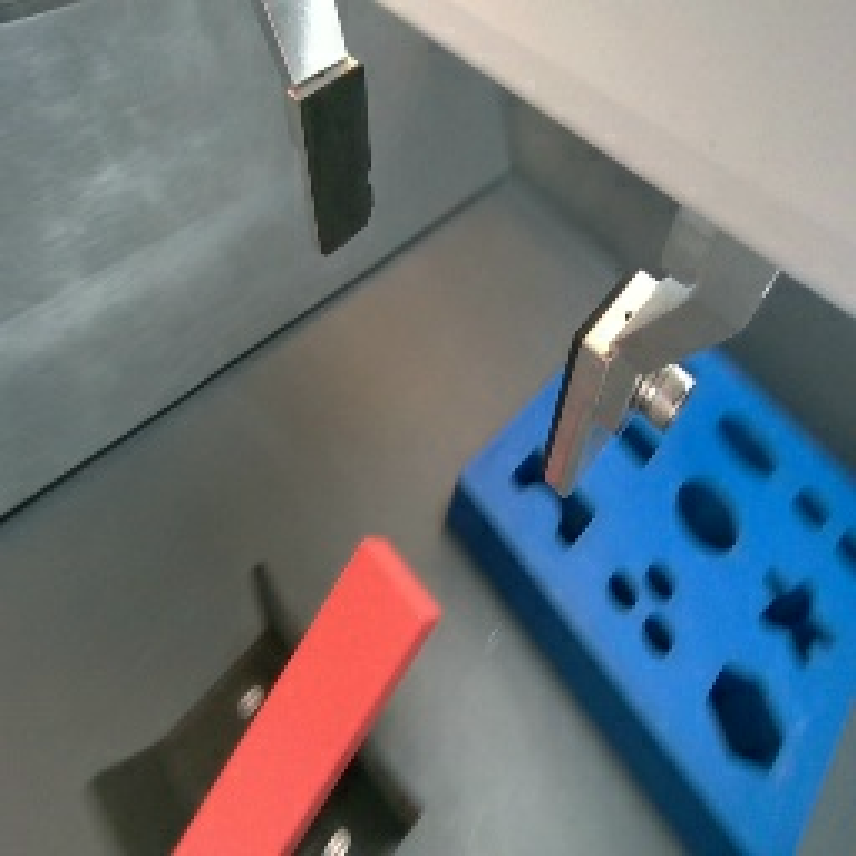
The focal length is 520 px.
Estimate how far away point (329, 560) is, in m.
0.352
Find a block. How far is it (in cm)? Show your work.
Pixel: (379, 616)
Opposite edges: (272, 692), (357, 745)
Size in the image = √((357 − 272)² + (745 − 692)²) = 100 px
Physical size ≈ 4.4 cm
Distance from the camera = focal length × physical size / size in the image = 520 × 4.4 / 100 = 22.9 cm
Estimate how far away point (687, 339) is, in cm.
9.7
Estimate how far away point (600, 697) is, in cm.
30.7
